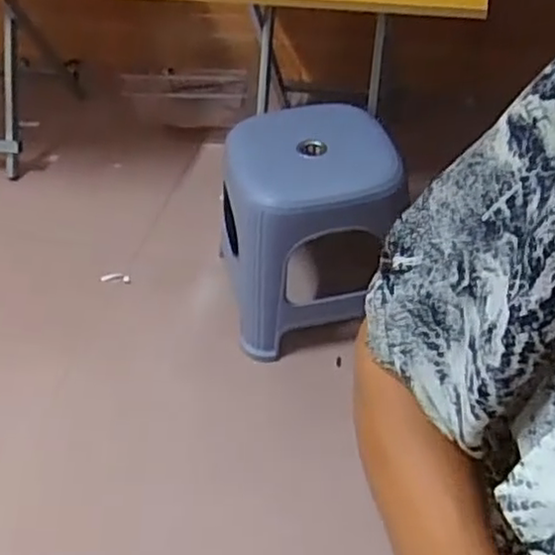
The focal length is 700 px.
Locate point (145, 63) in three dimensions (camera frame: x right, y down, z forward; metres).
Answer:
(-0.345, -0.556, 1.766)

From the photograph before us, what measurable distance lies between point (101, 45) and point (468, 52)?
90.7 cm

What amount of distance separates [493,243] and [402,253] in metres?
0.068

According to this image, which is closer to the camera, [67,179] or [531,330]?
[531,330]

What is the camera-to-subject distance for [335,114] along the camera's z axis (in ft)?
3.657

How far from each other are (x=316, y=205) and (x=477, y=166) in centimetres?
72.8

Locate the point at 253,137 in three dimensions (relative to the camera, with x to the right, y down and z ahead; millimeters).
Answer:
(-37, -218, 1065)

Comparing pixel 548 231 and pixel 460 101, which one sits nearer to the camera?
pixel 548 231

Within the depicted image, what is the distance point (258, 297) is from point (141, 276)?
319 mm

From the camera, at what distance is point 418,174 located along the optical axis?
1.586 m

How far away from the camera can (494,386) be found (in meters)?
0.262

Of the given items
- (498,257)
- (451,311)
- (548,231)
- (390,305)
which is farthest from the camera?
(390,305)

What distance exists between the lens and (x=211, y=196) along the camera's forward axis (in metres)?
1.434

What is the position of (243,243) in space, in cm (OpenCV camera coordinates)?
(-5.1, -5.2, 104.6)

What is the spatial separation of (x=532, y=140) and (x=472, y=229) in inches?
2.16

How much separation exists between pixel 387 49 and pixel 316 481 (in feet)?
2.780

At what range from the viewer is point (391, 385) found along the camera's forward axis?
14.10 inches

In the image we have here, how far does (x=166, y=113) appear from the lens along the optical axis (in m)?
1.550

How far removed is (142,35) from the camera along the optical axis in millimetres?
1689

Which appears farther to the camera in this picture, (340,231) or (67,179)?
(67,179)

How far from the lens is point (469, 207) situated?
0.289 metres

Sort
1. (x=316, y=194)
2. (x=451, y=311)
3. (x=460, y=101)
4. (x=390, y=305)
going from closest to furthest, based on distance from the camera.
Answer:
(x=451, y=311), (x=390, y=305), (x=316, y=194), (x=460, y=101)

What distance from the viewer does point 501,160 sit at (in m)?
0.259
